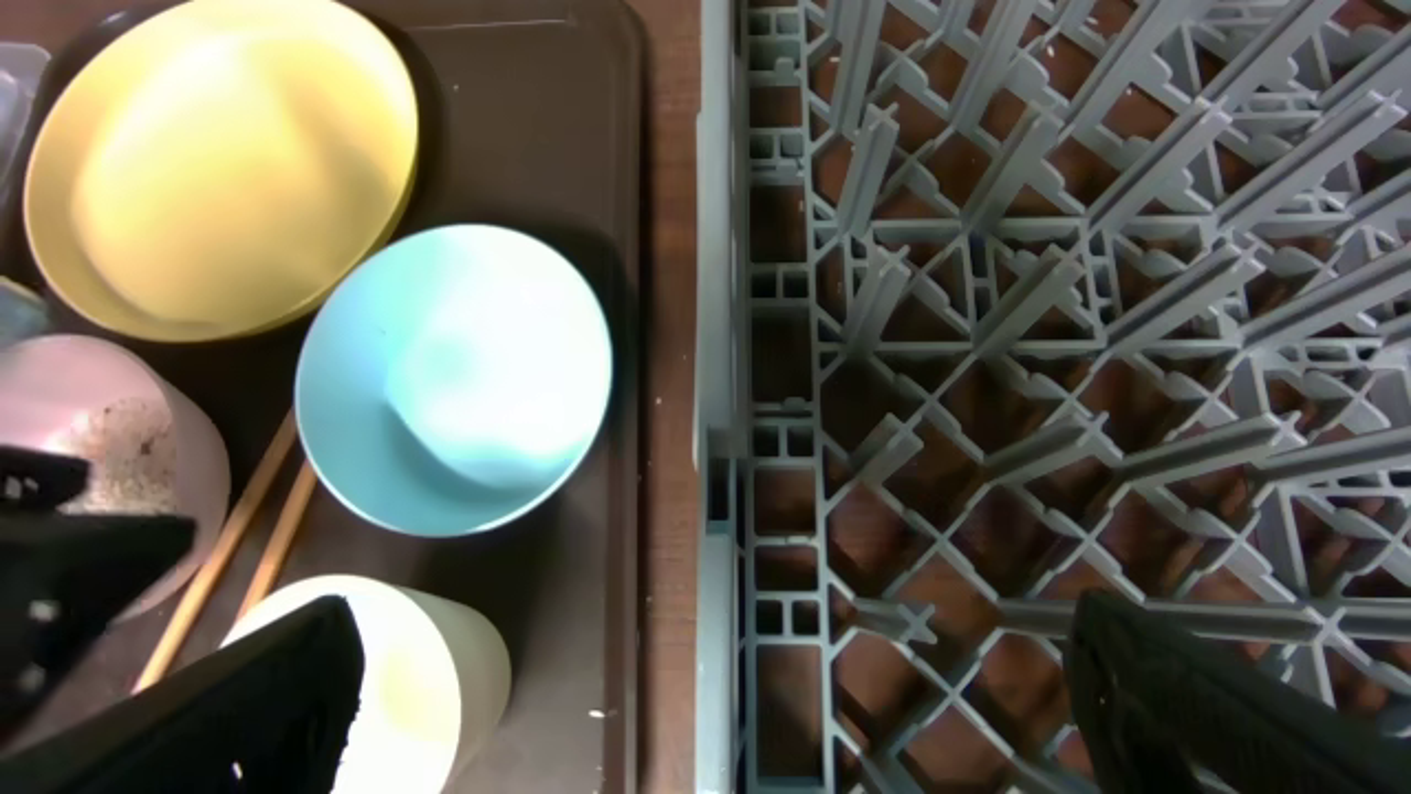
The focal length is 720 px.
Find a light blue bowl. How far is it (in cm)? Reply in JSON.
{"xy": [453, 382], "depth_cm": 30.5}
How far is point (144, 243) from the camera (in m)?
0.332
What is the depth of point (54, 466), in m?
0.234
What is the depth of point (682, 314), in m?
0.316
